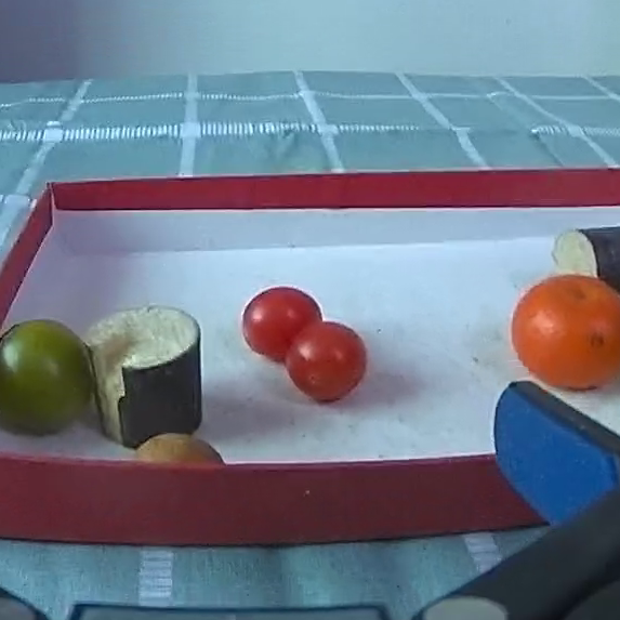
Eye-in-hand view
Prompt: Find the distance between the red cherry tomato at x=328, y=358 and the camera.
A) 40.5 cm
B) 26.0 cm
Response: B

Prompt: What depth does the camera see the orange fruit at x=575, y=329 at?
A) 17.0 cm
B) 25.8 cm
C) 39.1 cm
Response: B

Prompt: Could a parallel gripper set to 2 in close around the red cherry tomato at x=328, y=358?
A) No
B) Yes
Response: B

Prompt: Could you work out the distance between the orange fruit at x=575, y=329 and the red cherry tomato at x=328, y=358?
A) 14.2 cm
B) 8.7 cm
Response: B

